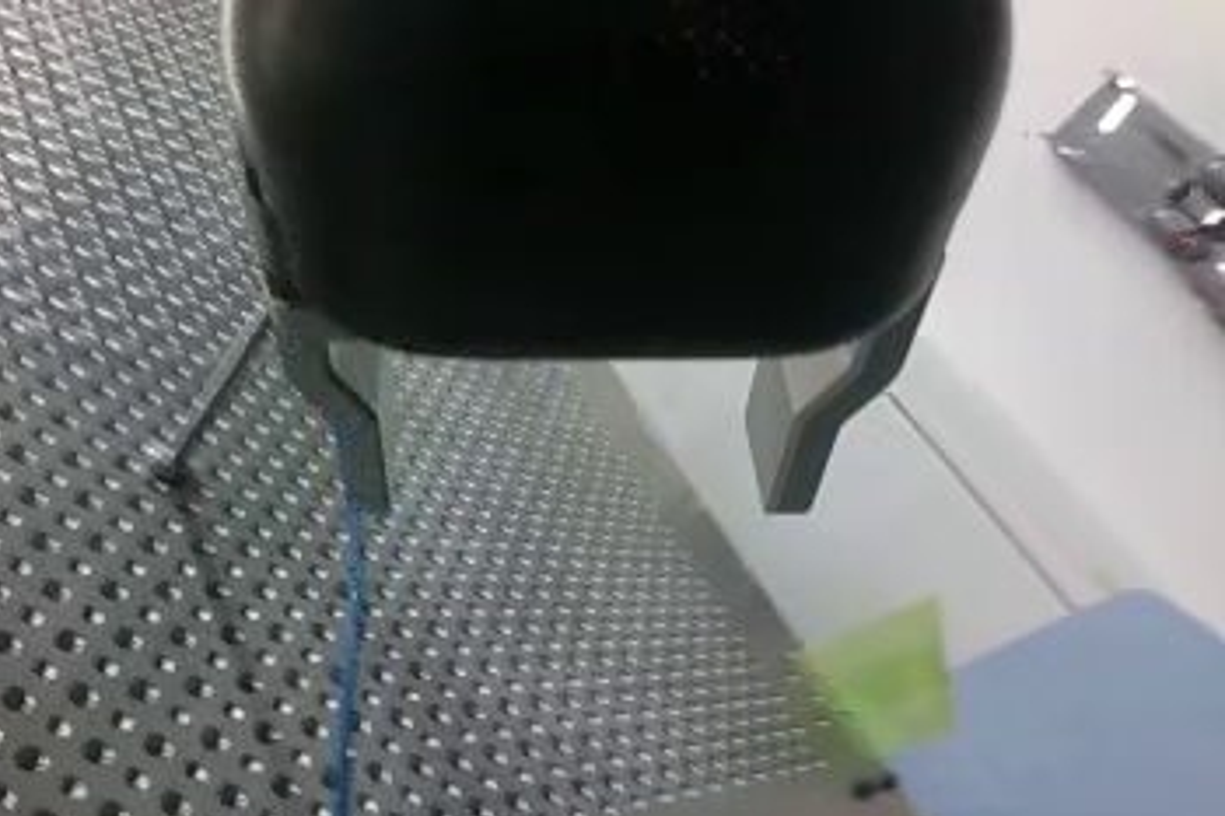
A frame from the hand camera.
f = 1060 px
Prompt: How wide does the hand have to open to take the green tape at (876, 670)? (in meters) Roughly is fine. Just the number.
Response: 0.07

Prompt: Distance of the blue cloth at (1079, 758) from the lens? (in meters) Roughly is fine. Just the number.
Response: 0.81

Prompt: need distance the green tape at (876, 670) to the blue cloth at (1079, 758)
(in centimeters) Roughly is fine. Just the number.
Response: 28

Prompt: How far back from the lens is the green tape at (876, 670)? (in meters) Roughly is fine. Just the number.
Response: 0.65

